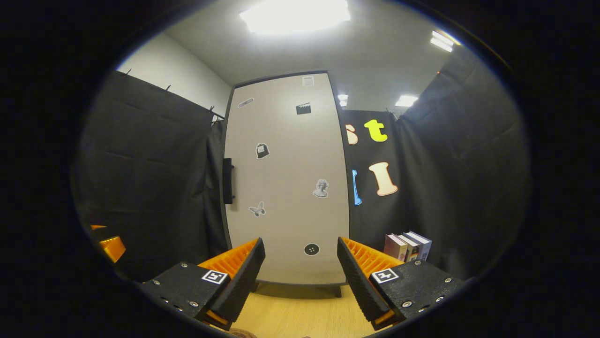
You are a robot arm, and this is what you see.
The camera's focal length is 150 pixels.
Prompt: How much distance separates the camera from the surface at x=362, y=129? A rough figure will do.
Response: 122cm

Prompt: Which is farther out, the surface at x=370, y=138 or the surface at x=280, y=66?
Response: the surface at x=280, y=66

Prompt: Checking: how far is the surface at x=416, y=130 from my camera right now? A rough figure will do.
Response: 86cm

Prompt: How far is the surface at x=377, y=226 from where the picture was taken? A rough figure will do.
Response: 93cm

